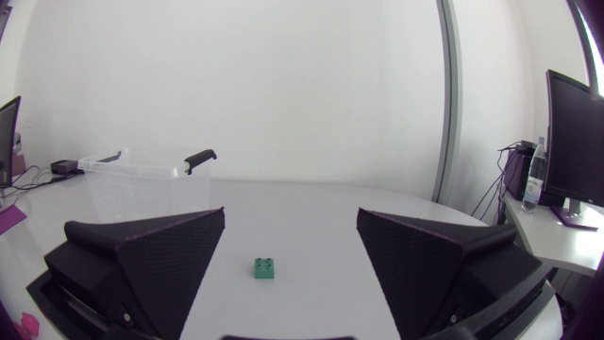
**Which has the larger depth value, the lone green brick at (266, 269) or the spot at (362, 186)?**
The spot at (362, 186).

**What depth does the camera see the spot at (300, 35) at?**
0.70 m.

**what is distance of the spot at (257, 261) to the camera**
0.32 m.

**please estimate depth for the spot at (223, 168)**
0.80 m.

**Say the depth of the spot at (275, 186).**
0.75 m.

